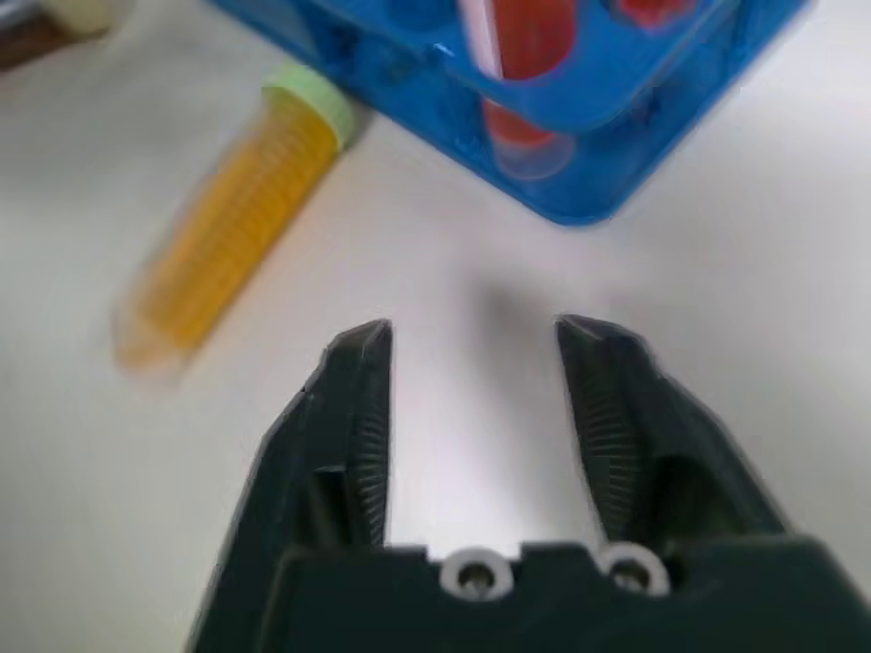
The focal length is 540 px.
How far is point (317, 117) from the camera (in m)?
0.191
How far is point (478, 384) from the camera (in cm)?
15.5
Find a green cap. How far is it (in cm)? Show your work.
Pixel: (297, 80)
Opposite edges: (280, 71), (354, 130)
Apparent span = sqrt((354 - 280)^2 + (130 - 71)^2) = 95 px
Real span: about 3.7 cm
Distance = focal length * real span / apparent span = 540 * 3.7 / 95 = 21.0 cm
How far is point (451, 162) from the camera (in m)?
0.190
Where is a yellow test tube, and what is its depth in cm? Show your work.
Pixel: (242, 207)
Opposite edges: (125, 367), (329, 83)
Apparent span = sqrt((329 - 125)^2 + (367 - 83)^2) = 350 px
Real span: about 12.3 cm
Distance = focal length * real span / apparent span = 540 * 12.3 / 350 = 19.0 cm
